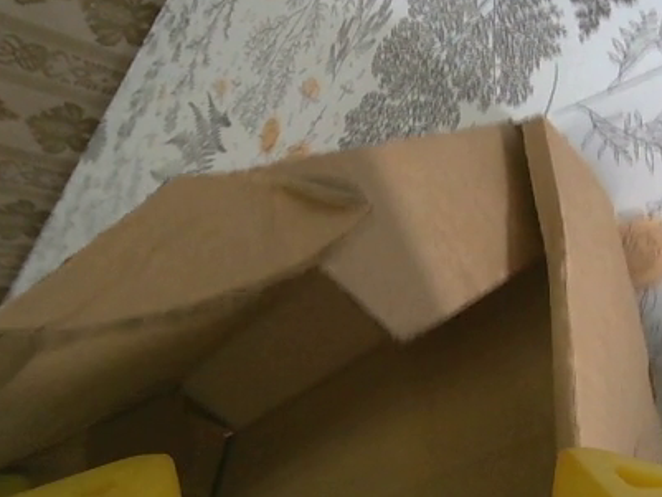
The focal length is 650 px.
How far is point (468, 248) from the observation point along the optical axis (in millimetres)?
167

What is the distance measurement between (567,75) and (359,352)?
0.158 m

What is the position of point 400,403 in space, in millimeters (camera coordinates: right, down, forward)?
(30, 67, 279)

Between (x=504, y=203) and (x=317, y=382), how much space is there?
17.7cm

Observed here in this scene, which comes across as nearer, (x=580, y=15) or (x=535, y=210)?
(x=535, y=210)

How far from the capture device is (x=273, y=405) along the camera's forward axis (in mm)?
362

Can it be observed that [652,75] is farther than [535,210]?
Yes

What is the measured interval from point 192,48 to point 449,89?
0.281 meters

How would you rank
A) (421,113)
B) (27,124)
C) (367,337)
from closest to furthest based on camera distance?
(367,337), (421,113), (27,124)

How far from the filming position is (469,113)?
30.3 cm

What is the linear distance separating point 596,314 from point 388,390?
0.133 metres

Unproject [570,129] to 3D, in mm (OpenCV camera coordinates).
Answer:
(100, -49, 263)

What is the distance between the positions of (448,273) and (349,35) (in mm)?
258

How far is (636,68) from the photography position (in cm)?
24.4

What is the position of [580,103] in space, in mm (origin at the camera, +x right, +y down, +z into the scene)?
(103, -60, 261)

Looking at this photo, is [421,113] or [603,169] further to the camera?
[421,113]

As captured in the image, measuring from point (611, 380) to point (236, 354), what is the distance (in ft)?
0.688

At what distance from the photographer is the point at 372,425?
28.9 cm

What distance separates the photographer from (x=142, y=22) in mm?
598

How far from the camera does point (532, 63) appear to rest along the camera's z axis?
280 millimetres

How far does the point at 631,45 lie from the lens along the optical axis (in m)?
0.247

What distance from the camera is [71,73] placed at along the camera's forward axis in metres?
0.614

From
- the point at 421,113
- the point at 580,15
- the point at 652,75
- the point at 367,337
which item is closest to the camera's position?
the point at 652,75
